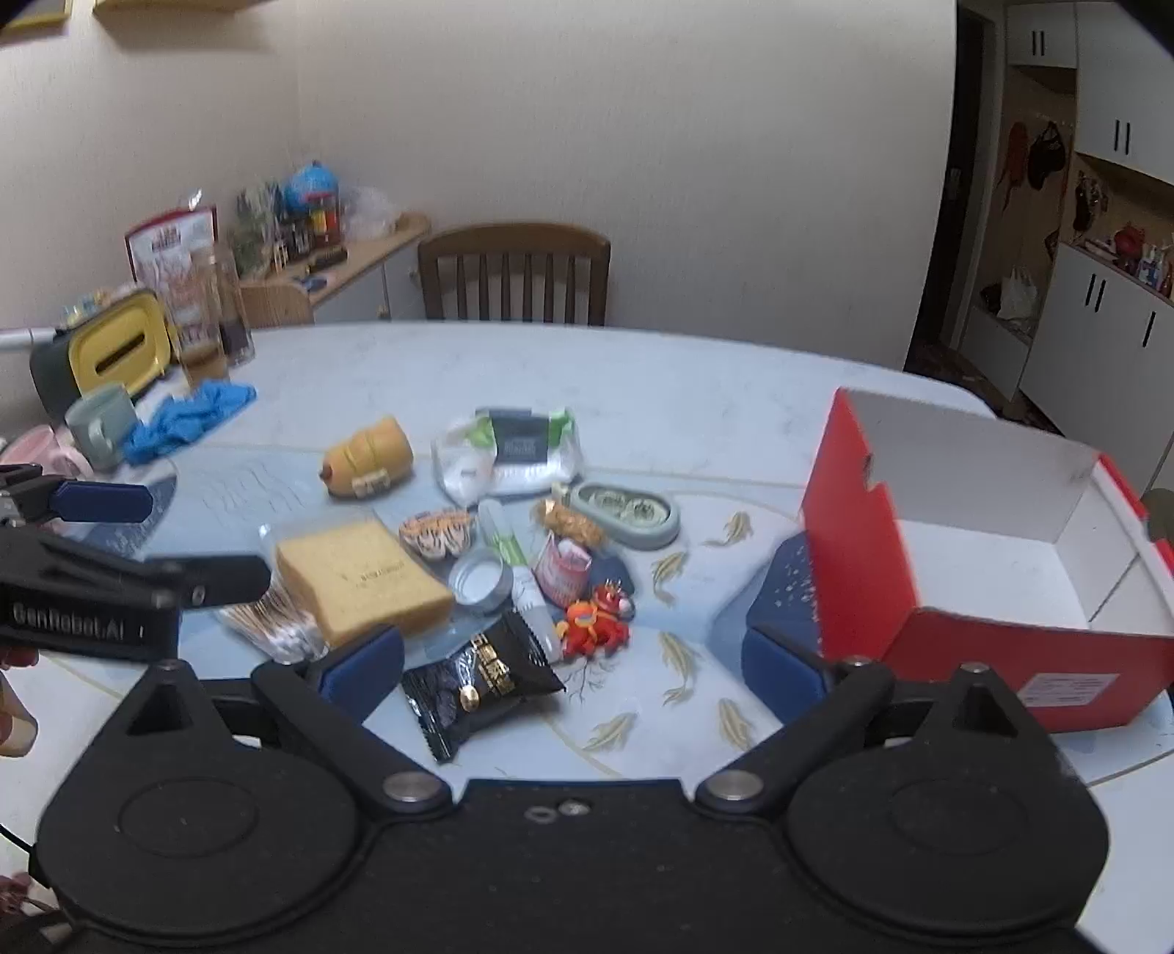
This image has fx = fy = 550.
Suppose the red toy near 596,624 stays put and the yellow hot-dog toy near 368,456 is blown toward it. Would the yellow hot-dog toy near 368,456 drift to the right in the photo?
Yes
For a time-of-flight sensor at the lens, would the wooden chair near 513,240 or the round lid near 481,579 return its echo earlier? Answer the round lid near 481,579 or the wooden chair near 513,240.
The round lid
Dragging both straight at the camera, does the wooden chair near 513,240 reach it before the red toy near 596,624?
No
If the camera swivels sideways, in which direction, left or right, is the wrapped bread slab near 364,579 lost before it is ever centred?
Right
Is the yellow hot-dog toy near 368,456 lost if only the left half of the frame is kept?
No
